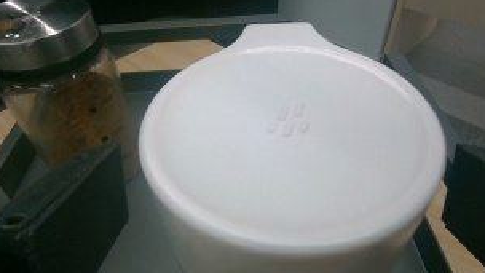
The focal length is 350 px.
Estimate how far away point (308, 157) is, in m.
0.062
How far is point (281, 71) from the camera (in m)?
0.082
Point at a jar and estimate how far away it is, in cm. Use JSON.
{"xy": [34, 35], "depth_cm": 15.0}
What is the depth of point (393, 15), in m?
1.461
